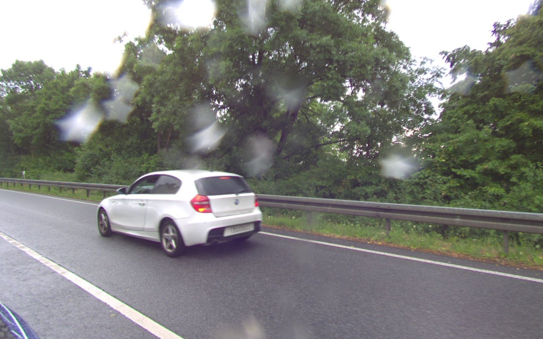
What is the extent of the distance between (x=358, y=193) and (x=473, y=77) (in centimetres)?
457

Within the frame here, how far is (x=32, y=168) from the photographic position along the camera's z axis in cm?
3257

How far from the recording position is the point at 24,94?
3609 centimetres

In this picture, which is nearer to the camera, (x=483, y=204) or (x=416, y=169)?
(x=483, y=204)

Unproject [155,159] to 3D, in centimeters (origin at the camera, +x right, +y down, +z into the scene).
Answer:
(-744, -66, 2136)

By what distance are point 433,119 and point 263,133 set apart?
6.48 m

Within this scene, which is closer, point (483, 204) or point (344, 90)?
point (483, 204)

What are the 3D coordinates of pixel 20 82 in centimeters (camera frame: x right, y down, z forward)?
(-2487, -843, 3320)

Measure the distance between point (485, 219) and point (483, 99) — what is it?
5928 mm

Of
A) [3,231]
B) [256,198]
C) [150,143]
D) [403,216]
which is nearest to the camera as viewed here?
[256,198]

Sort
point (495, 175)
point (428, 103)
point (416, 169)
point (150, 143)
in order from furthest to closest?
point (150, 143) → point (428, 103) → point (416, 169) → point (495, 175)

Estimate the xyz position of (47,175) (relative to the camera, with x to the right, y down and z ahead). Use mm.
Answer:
(-19271, 502, 28942)

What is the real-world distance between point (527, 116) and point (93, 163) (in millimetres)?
24109

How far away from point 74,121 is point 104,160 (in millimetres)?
11556

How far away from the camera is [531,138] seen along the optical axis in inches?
299

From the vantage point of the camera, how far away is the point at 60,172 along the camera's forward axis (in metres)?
28.1

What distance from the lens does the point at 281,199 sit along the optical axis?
4511mm

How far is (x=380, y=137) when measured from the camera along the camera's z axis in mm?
11226

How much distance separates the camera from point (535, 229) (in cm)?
492

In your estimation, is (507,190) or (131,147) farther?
(131,147)

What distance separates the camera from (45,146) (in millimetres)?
33629

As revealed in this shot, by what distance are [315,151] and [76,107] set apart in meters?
24.2

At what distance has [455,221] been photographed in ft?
18.5
